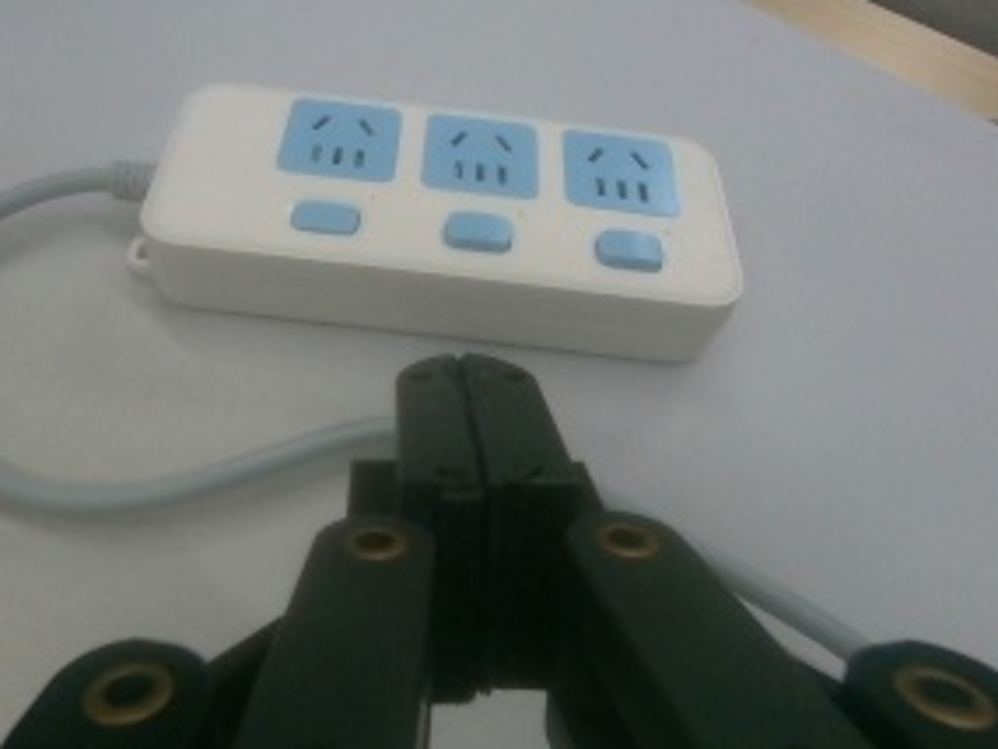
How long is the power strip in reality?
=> 165 millimetres
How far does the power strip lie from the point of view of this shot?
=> 211 millimetres
